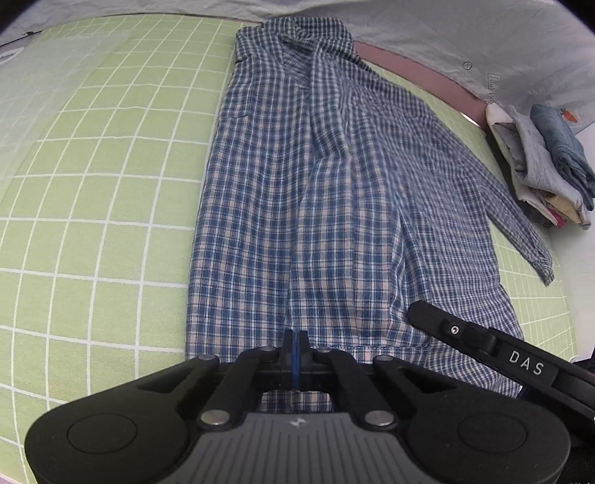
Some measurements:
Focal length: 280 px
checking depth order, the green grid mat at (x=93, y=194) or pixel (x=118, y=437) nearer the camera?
Pixel (x=118, y=437)

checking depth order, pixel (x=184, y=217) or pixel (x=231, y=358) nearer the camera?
Pixel (x=231, y=358)

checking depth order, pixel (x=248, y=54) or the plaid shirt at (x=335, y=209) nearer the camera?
The plaid shirt at (x=335, y=209)

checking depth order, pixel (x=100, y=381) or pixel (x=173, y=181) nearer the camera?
Pixel (x=100, y=381)

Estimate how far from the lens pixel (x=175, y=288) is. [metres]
Around 0.185 m

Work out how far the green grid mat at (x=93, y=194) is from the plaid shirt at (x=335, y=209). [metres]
Around 0.203 m

